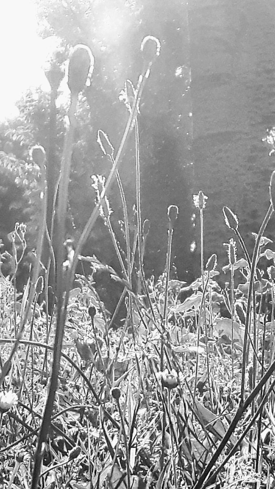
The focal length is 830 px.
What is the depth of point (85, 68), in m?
0.40
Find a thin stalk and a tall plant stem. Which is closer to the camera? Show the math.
Thin stalk: at (250, 294), depth ≈ 46.3 cm
Tall plant stem: at (140, 216), depth ≈ 53.6 cm
Compare the depths: 46.3 < 53.6
Answer: thin stalk
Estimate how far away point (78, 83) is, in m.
0.39
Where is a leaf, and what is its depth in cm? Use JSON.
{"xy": [212, 422], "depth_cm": 51.5}
